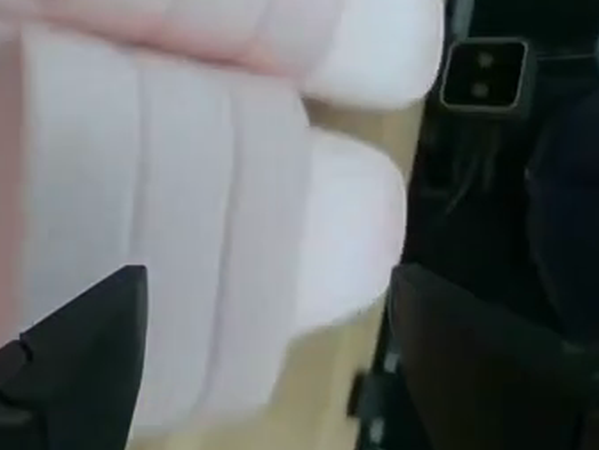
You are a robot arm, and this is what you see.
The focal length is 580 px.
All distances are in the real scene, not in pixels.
point (167, 160)–point (114, 111) distance = 1.6 cm
point (395, 360) distance from lens = 37.0 cm
est. distance point (86, 223) to point (395, 360) = 28.9 cm
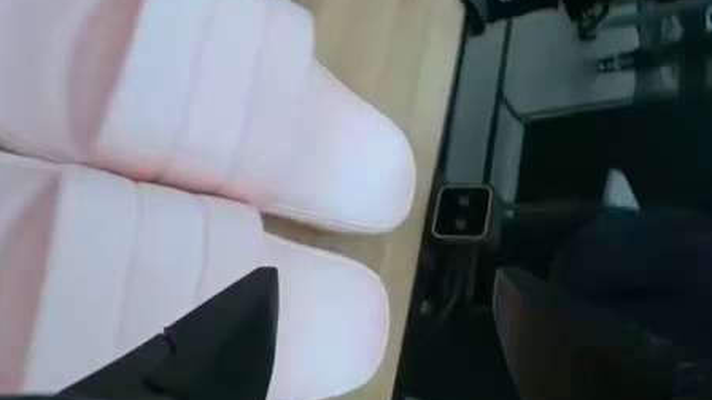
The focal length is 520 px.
point (110, 375)–point (356, 16) distance = 32.6 cm
point (48, 388) distance from lens = 15.0 cm
est. distance point (108, 76) to point (48, 388) = 10.2 cm
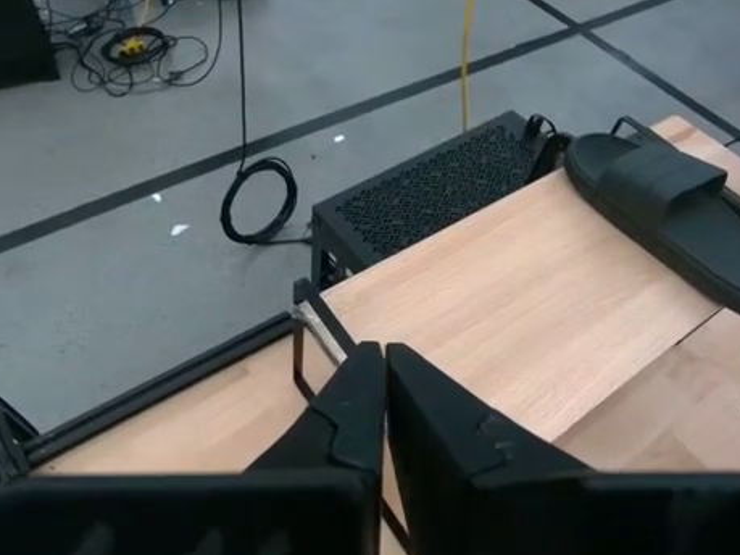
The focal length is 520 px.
point (91, 341)–point (329, 242) distance = 85.4 cm
point (228, 137) distance from lens = 201.4 cm
est. distance point (228, 137) to point (537, 368) = 184.6 cm
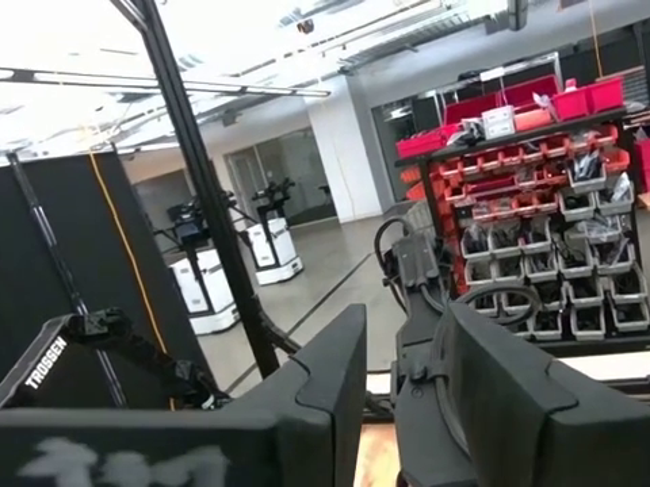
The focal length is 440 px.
point (267, 87)–point (199, 79) distance = 89.0 cm
point (635, 307) distance from lens = 200.3 cm
est. distance point (174, 436) to point (126, 195) = 284.6 cm
